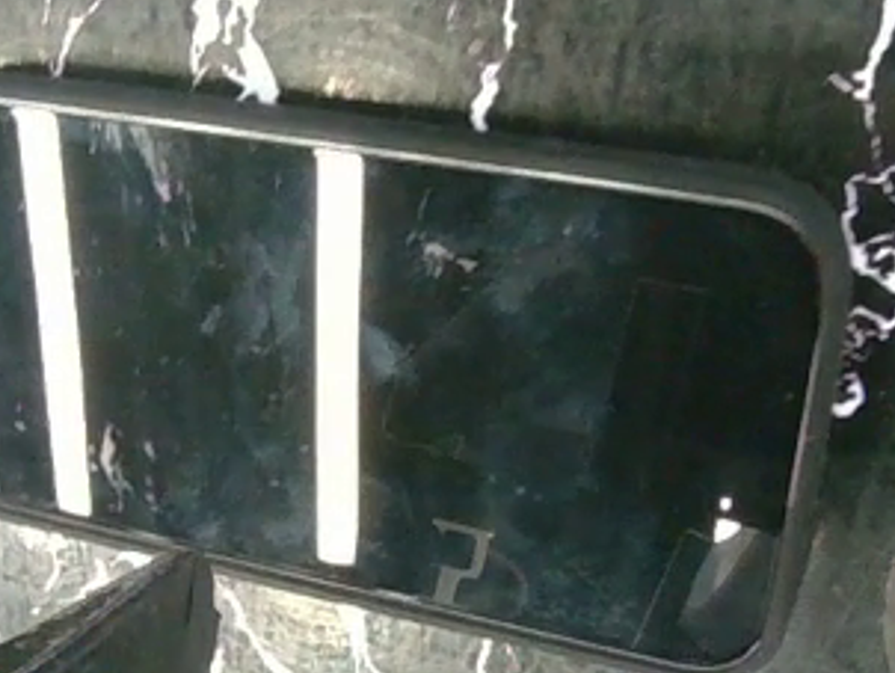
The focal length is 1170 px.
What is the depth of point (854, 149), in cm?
15.2
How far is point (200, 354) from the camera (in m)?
0.179
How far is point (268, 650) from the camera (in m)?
0.209
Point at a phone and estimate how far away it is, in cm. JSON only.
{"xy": [484, 386], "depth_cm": 16.8}
